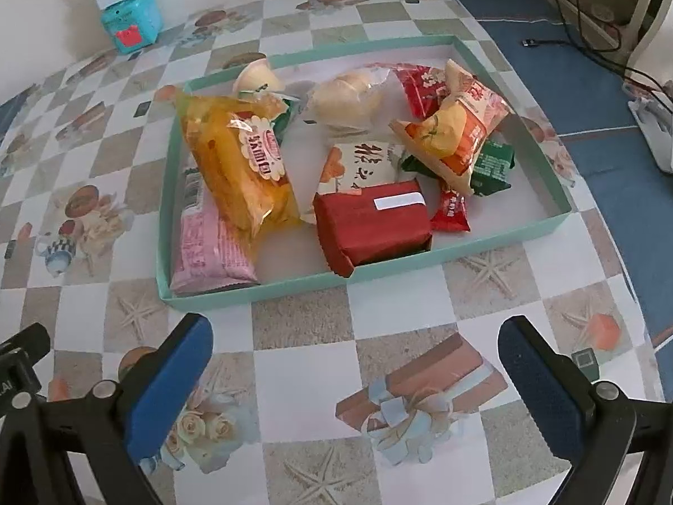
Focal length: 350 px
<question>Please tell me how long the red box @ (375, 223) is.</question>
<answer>About 6.7 cm.</answer>
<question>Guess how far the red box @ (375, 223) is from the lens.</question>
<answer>The red box @ (375, 223) sits about 19.8 cm away.</answer>
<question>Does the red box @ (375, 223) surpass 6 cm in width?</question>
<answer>no</answer>
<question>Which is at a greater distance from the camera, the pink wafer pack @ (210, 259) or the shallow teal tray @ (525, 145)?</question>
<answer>The more distant is the shallow teal tray.</answer>
